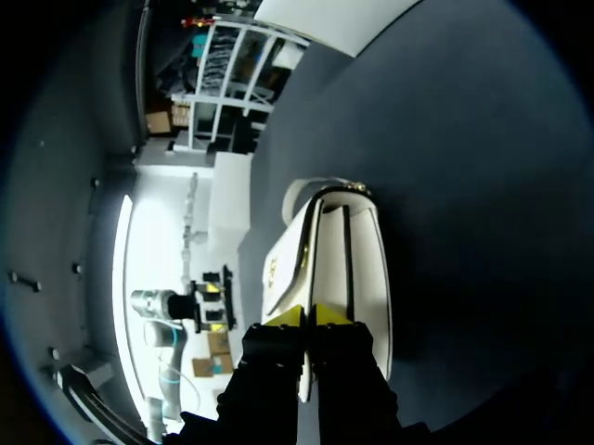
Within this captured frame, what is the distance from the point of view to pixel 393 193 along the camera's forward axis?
15.1cm

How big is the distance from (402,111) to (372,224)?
11.0 cm

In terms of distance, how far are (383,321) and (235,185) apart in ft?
2.173

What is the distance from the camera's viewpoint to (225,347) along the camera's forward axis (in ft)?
7.081

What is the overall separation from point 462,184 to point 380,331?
11.1 cm

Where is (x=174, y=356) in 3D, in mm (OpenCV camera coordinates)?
(-476, 454, 474)

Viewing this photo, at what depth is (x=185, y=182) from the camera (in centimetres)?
306.0

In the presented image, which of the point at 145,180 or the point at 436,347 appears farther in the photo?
the point at 145,180

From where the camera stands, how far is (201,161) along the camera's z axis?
3095 mm

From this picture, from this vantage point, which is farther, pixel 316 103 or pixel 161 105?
pixel 161 105

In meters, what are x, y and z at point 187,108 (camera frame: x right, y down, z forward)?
(-1.851, -1.890, 2.185)

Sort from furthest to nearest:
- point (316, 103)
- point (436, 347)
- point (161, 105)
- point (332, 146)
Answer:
point (161, 105), point (316, 103), point (332, 146), point (436, 347)

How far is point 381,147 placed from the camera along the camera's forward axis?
0.163 meters

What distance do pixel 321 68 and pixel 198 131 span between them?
3.919 meters

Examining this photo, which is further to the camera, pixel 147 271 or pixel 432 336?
pixel 147 271

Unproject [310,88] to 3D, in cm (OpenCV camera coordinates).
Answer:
(0.7, -27.0, 30.4)

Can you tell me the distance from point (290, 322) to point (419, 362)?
11.2 cm

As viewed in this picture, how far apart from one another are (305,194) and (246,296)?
53.7 cm

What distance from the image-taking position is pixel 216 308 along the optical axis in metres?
2.158

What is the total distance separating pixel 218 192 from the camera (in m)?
0.621

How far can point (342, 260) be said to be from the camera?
124 mm

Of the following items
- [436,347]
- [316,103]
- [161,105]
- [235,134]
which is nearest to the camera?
[436,347]

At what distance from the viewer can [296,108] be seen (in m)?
0.358
